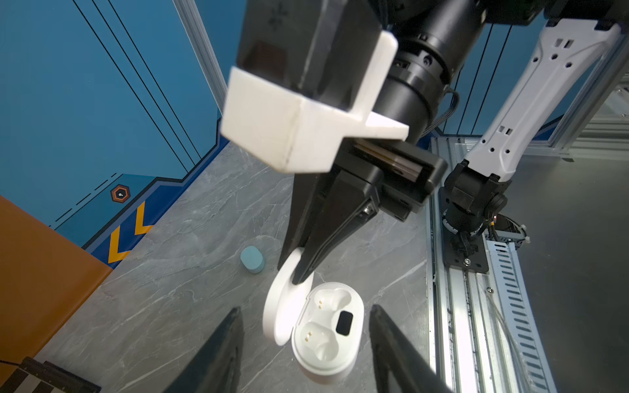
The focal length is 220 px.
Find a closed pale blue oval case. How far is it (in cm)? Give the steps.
Pixel: (253, 259)
Opposite edges: (246, 247), (259, 272)
Span in the image = sqrt((259 - 246)^2 + (272 - 247)^2) = 28 px
Real span: about 6.1 cm
Distance from the camera = focal length * real span / span in the image = 220 * 6.1 / 28 = 47.9 cm
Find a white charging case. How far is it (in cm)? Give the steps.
Pixel: (328, 334)
Opposite edges: (271, 286), (357, 353)
Span in the image = sqrt((357 - 271)^2 + (353 - 286)^2) = 109 px
Real span: about 6.5 cm
Distance from the camera = focal length * real span / span in the image = 220 * 6.5 / 109 = 13.1 cm
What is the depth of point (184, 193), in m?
0.711
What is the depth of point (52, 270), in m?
0.469
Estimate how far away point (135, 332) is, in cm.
43.4
